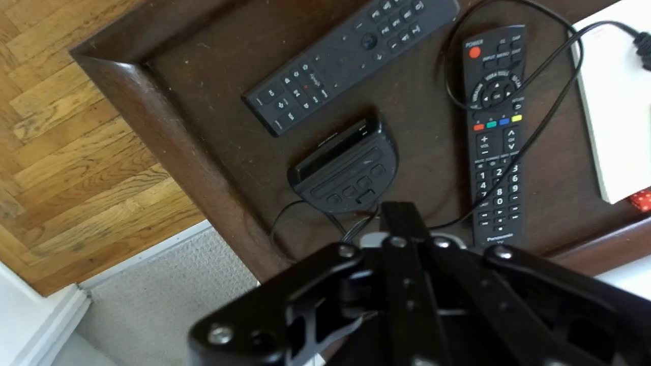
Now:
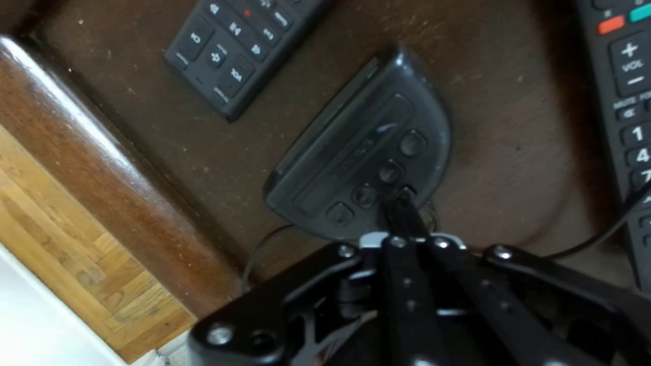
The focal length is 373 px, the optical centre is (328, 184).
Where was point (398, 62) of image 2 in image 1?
[379, 131]
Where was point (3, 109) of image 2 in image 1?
[133, 114]
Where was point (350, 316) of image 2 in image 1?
on the gripper
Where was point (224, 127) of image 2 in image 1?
[269, 138]
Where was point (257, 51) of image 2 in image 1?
[306, 106]
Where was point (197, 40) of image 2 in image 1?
[272, 94]
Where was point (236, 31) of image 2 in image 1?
[296, 94]
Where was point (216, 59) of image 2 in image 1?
[281, 106]
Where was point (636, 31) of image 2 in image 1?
[488, 131]
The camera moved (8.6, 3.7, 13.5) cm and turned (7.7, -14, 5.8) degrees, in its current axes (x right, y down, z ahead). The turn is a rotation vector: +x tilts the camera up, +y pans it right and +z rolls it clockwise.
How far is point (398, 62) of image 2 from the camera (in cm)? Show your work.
In image 1: (379, 131)
Lens distortion: small
Without the rotation = (379, 131) rotated by (-7.7, 14, -5.8) degrees = (472, 170)
Disparity in y = 170 - 62 = 108 px
Pixels from centre = 170 - 184 = -14 px
Depth = (focal length * move down - pixels from centre * move ahead) / disparity = (373 * 3.7 - (-14) * 13.5) / 108 = (1380.1 - (-189)) / 108 = 1569.1 / 108 = 14.5 cm
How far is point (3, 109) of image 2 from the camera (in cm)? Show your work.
In image 1: (133, 114)
Lens distortion: small
Without the rotation = (133, 114) rotated by (-7.7, 14, -5.8) degrees = (236, 183)
Disparity in x = 236 - 3 = 233 px
Pixels from centre = 236 - 328 = -92 px
Depth = (focal length * move right - pixels from centre * move ahead) / disparity = (373 * 8.6 - (-92) * 13.5) / 233 = (3207.8 - (-1242)) / 233 = 4449.8 / 233 = 19.1 cm
